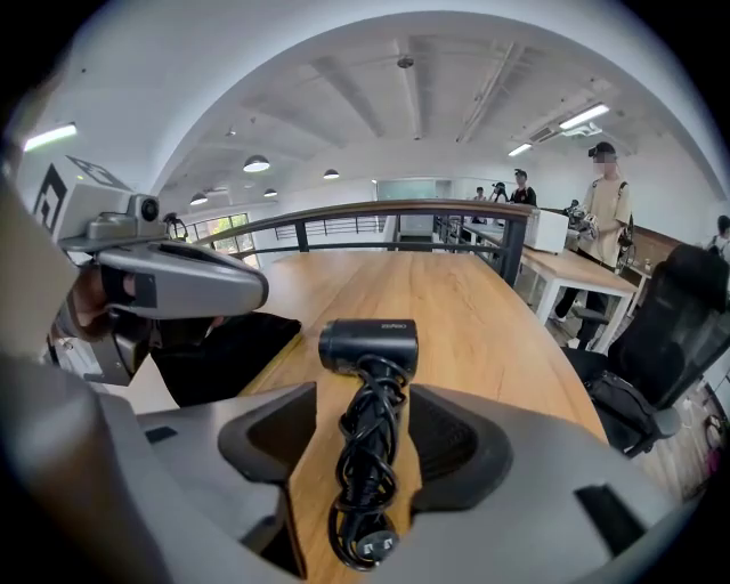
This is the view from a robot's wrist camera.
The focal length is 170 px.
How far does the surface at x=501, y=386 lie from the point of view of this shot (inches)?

6.5 in

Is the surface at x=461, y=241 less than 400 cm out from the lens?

Yep

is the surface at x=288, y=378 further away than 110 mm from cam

Yep

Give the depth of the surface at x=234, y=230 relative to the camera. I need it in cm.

117.3 cm

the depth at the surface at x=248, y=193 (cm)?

465.9 cm

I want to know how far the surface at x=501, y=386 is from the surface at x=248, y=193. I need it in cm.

714.3 cm

